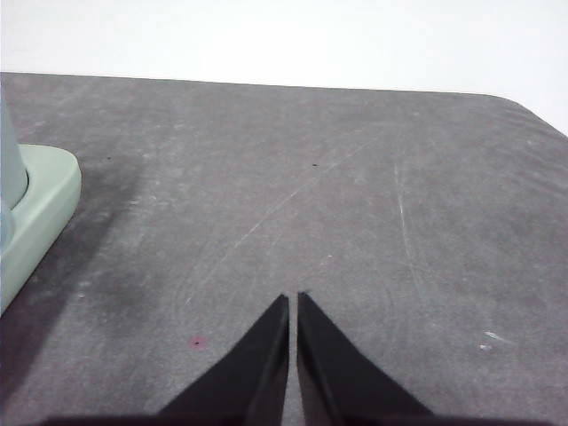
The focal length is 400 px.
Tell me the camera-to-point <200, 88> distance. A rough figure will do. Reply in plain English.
The depth of point <200, 88> is 65 cm.
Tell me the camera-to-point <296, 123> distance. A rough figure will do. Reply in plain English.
The depth of point <296, 123> is 55 cm.
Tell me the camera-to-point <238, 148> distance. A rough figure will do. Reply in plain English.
The depth of point <238, 148> is 47 cm.
